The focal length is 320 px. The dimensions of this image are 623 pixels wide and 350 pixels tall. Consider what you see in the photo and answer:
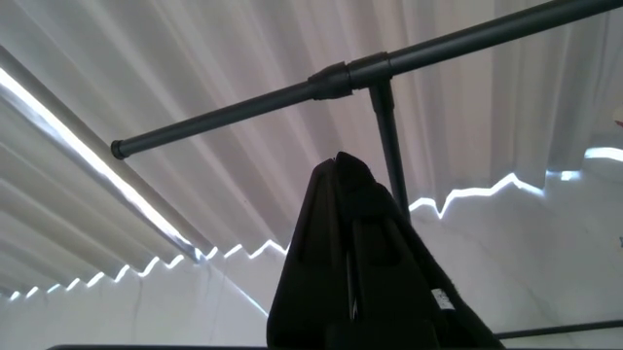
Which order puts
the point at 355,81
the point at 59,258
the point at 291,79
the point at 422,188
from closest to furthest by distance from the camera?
the point at 355,81 < the point at 291,79 < the point at 422,188 < the point at 59,258

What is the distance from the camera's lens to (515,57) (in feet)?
3.05

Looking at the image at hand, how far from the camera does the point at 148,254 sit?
166.4 cm

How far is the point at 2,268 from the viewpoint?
66.65 inches

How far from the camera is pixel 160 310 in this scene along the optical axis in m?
1.54

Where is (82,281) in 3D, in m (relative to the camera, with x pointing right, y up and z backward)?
(-1.344, -0.612, -1.831)

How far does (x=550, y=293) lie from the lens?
1075 mm

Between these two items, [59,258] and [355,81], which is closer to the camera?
[355,81]

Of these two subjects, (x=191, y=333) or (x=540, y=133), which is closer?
(x=540, y=133)

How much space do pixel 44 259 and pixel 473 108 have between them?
216.1 centimetres

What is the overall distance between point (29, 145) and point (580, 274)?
202.8 cm

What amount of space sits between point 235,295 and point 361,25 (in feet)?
4.08

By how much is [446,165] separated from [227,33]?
0.94m

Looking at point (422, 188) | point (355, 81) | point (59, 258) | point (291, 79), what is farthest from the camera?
point (59, 258)

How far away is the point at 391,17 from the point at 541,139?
2.586 feet

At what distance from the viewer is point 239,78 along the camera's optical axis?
3.173 ft

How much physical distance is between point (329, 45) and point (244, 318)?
116.0 cm

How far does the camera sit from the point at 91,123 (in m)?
1.06

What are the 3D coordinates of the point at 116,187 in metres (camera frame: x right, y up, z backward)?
(-0.804, -0.038, -1.294)

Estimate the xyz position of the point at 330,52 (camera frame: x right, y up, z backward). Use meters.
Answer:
(0.060, 0.364, -0.911)

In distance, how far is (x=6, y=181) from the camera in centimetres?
125.0

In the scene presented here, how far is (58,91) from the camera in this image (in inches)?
38.55

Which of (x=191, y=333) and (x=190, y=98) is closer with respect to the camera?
(x=190, y=98)
